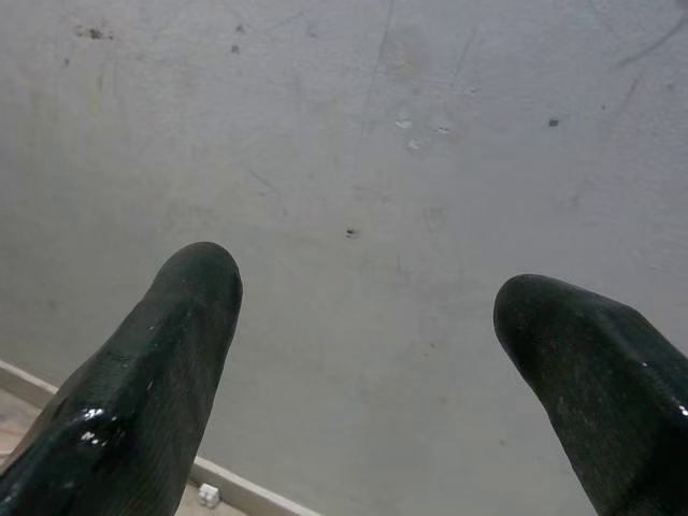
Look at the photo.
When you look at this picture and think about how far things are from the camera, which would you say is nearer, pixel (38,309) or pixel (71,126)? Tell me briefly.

Pixel (71,126), it seems.

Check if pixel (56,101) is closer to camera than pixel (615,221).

No.

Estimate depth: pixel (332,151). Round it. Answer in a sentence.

I'd estimate 50 centimeters.

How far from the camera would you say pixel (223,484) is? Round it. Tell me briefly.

Maybe 81 centimeters.

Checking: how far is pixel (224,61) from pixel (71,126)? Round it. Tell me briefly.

Close to 27 centimeters.

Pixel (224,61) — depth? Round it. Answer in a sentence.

I'd estimate 51 centimeters.

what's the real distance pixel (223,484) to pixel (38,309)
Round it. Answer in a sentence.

I'd say 48 centimeters.

